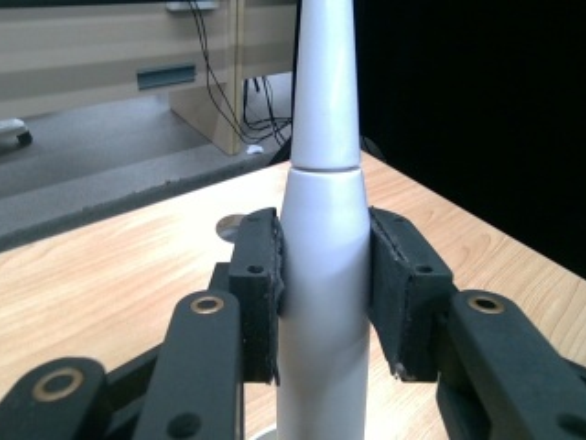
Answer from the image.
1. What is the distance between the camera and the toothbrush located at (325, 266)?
~92 millimetres
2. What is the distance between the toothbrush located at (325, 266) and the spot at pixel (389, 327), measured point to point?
~19 millimetres
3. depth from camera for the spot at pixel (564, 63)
~588 millimetres
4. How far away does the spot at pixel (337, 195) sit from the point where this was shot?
~91 millimetres
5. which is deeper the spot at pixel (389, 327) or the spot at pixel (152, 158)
the spot at pixel (152, 158)
